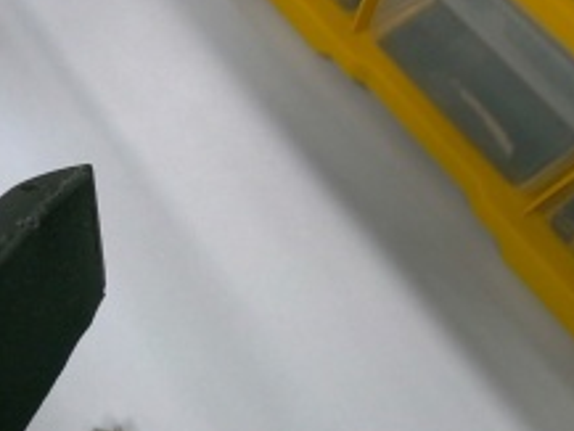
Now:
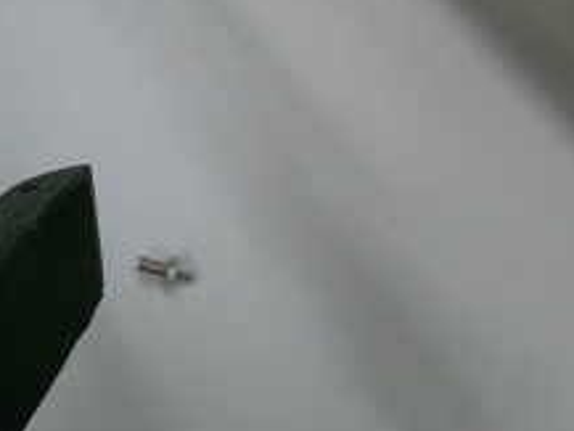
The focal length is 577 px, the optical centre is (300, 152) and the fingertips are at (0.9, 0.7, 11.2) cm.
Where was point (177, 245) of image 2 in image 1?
[123, 415]
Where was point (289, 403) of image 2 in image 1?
out of view
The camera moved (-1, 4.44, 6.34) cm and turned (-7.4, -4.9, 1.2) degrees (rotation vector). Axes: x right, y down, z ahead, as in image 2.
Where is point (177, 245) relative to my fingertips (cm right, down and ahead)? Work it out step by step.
Match in image 1: (123, 415)
Lens distortion: small
Corrected for the turn = (123, 415) rotated by (7.4, 4.9, -1.2) degrees = (187, 328)
Disparity in y = 328 - 245 = 83 px
Pixels from centre = 328 - 152 = 176 px
Depth = (focal length × move down - pixels from centre × move ahead) / disparity = (577 × 4.44 - 176 × 6.34) / 83 = (2561.88 - 1115.84) / 83 = 1446.04 / 83 = 17.4 cm
Right of the camera = (x - centre x) × depth / focal length = (177 - 300) × 17.4 / 577 = -3.7 cm
Down from the camera = (y - centre y) × depth / focal length = (245 - 152) × 17.4 / 577 = 2.8 cm
From the fingertips = (right, down, depth) - fingertips = (-3.7, 2.8, 17.4) - (0.9, 0.7, 11.2) = (-4.6, 2.1, 6.2) cm
If I closed now, would that point be between the fingertips? no
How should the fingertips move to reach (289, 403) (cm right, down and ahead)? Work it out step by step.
Match in image 1: out of view, so can't triangulate
Depth ≈ 15.6 cm
Right of the camera = (x - centre x) × depth / focal length = (289 - 300) × 15.6 / 577 = -0.3 cm
Down from the camera = (y - centre y) × depth / focal length = (403 - 152) × 15.6 / 577 = 6.8 cm
From the fingertips = (right, down, depth) - fingertips = (-0.3, 6.8, 15.6) - (0.9, 0.7, 11.2) = (-1.2, 6.1, 4.4) cm
If I closed now, would that point be between the fingertips? no
